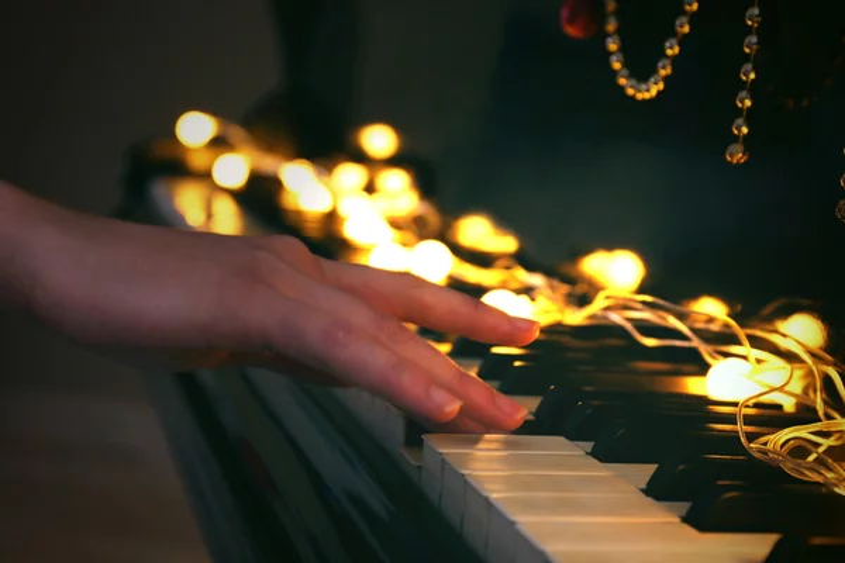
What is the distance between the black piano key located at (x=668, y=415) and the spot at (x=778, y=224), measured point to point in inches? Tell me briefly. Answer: Roughly 4.4 inches in a straight line.
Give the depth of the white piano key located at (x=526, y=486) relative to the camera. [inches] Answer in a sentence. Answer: It's about 18.6 inches away.
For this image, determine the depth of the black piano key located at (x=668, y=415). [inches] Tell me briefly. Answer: Maybe 20.8 inches.
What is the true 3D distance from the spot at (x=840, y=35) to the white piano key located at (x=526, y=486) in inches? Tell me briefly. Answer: Somewhere around 8.3 inches.
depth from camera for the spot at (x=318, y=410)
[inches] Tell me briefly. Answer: About 23.8 inches from the camera.
